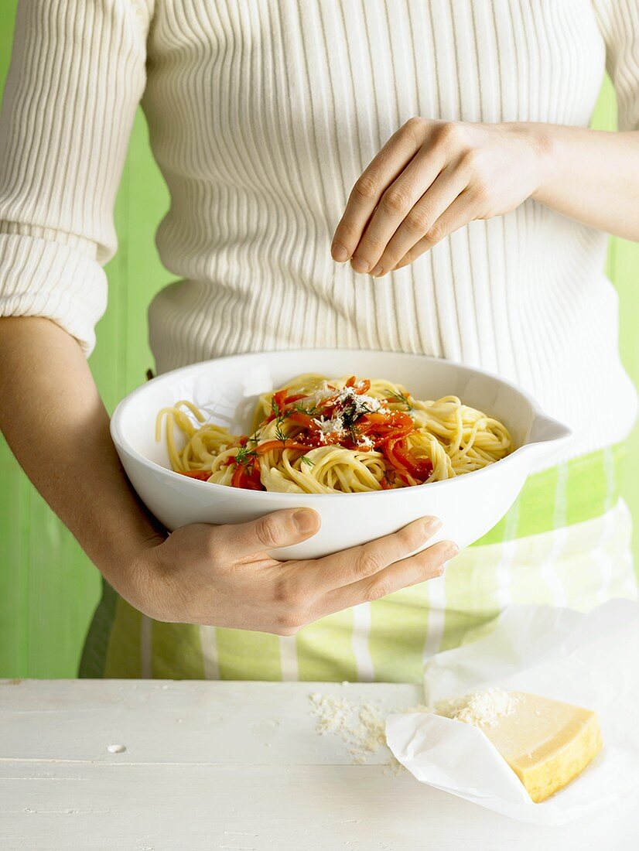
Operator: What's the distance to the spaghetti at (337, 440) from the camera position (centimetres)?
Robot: 91.5
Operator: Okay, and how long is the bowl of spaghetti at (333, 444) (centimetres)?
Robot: 29.3
